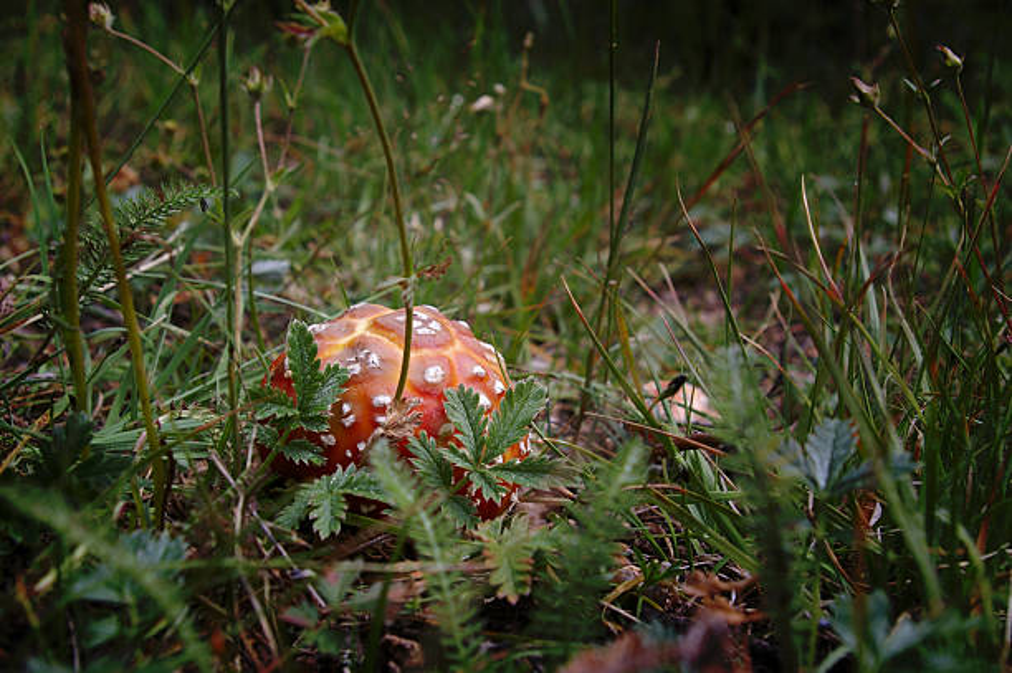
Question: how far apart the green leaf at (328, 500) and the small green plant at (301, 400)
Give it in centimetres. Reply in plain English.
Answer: The distance separating the green leaf at (328, 500) and the small green plant at (301, 400) is roughly 3.6 cm.

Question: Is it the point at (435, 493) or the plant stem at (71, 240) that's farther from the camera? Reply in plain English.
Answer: Of the point at (435, 493) and the plant stem at (71, 240), the one farther from the camera is the point at (435, 493).

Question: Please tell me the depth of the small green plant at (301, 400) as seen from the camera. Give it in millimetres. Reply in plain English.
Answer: The distance from the camera to the small green plant at (301, 400) is 306 mm.

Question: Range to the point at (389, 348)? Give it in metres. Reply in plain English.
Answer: In camera coordinates, the point at (389, 348) has a depth of 0.327 m.

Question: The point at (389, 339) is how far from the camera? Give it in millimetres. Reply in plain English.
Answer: The point at (389, 339) has a depth from the camera of 332 mm.

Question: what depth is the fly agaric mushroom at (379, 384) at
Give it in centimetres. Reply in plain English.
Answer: From the lens, the fly agaric mushroom at (379, 384) is about 31.7 cm away.

